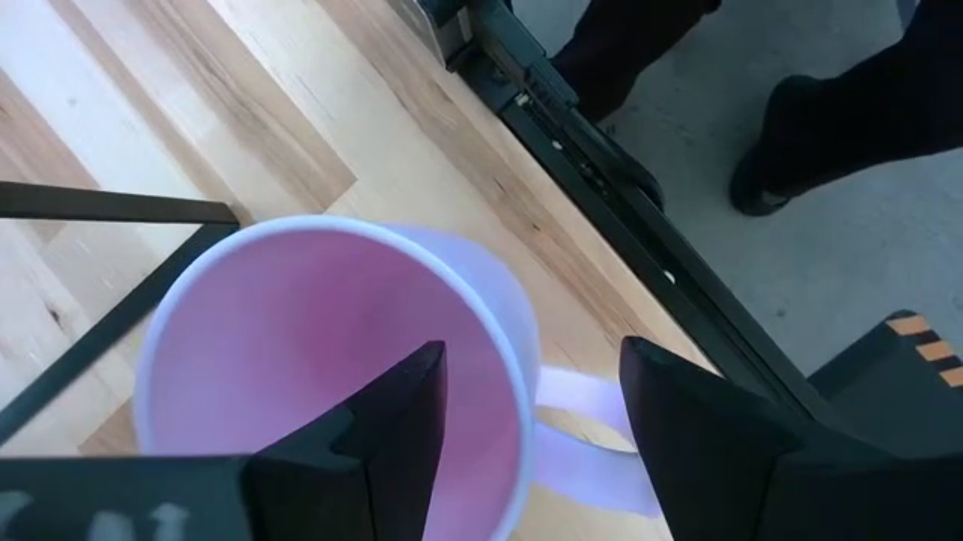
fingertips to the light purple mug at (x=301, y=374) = 69mm left; 26mm down; 37mm forward
